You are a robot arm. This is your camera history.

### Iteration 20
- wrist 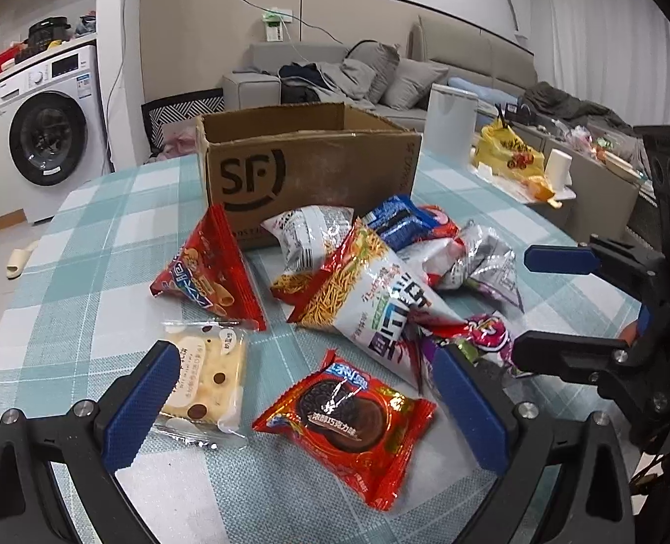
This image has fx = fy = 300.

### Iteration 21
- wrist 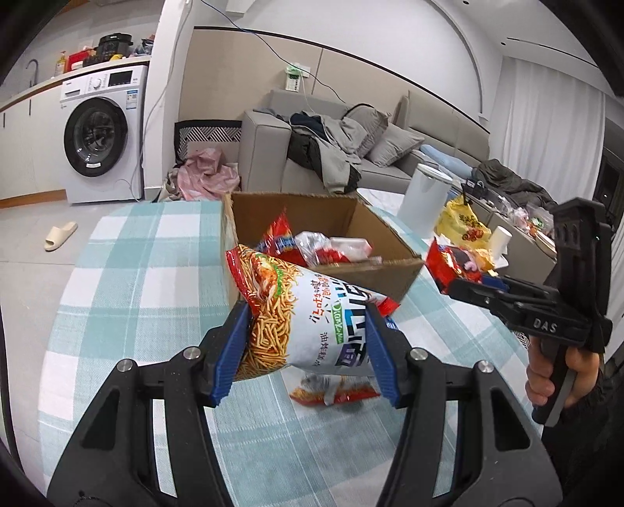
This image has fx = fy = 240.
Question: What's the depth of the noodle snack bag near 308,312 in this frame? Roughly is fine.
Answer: roughly 11cm

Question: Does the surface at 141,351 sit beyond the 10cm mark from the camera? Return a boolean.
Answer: true

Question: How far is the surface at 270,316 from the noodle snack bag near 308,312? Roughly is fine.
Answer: roughly 2cm

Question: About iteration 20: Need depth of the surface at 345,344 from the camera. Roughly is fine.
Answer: roughly 21cm

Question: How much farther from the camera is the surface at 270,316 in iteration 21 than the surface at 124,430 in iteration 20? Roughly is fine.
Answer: 5cm

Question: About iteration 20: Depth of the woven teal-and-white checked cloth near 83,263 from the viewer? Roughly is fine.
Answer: roughly 24cm

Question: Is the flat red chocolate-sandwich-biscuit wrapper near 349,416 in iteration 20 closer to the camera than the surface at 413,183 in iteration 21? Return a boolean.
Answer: true

